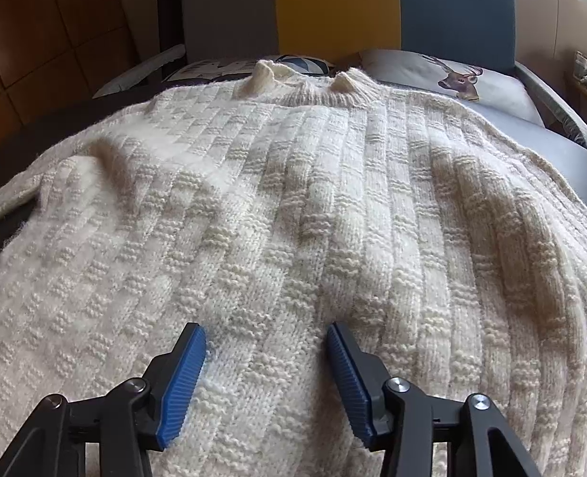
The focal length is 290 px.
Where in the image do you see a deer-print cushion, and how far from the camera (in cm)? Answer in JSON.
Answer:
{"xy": [456, 79], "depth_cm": 54.5}

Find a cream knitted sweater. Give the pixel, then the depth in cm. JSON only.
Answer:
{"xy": [271, 221], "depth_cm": 16.9}

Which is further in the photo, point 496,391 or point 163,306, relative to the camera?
point 163,306

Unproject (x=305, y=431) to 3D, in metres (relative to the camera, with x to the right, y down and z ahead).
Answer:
(0.006, 0.073, 0.093)

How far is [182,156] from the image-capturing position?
0.667ft

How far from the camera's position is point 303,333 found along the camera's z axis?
12.1 cm

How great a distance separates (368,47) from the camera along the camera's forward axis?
0.72 metres

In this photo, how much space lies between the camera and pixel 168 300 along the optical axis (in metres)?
0.13

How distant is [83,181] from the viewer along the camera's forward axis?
201 millimetres

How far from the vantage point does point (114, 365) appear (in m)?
0.11

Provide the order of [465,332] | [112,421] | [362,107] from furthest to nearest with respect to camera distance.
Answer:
1. [362,107]
2. [465,332]
3. [112,421]

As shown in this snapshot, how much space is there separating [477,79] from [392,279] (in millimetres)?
705

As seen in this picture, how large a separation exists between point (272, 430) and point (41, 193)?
0.885 feet

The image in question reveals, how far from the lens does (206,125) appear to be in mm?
264

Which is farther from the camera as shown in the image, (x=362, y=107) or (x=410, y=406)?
(x=362, y=107)

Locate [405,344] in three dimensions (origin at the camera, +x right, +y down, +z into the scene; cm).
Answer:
(4.9, 4.5, 11.4)

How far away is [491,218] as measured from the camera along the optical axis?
14.4cm

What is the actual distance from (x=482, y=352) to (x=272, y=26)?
3.260 ft

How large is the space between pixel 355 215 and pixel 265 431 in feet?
0.40
